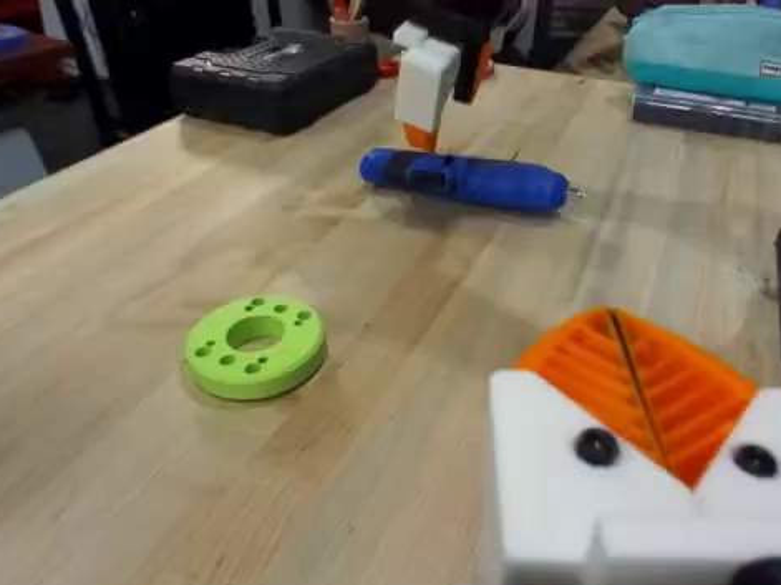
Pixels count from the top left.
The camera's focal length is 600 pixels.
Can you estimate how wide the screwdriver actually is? approx. 1.7 inches
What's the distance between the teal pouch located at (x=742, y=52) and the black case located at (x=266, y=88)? approx. 22.2 inches
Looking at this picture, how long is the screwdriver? approx. 8.1 inches
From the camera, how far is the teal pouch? approx. 28.6 inches
